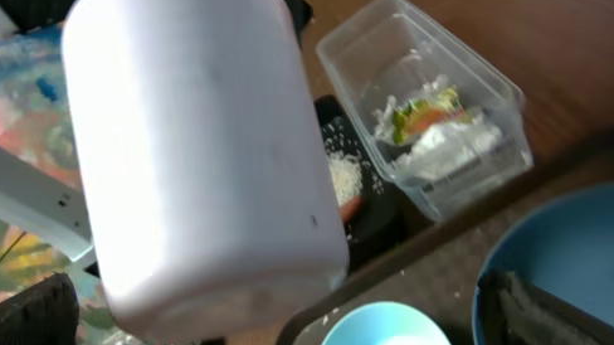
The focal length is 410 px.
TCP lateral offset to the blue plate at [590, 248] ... 9.4 in to the right
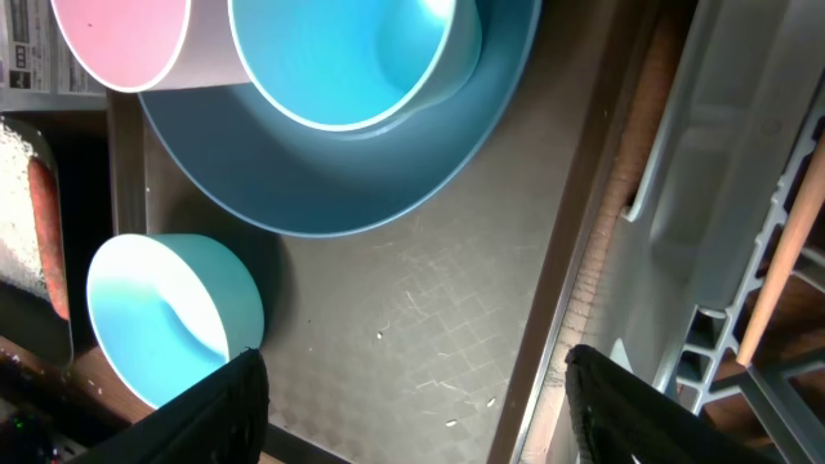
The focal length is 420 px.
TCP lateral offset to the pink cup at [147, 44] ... 4.2 in to the left
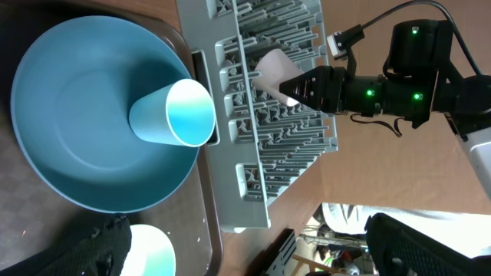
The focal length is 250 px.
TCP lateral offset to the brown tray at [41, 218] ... 7.5 in to the left
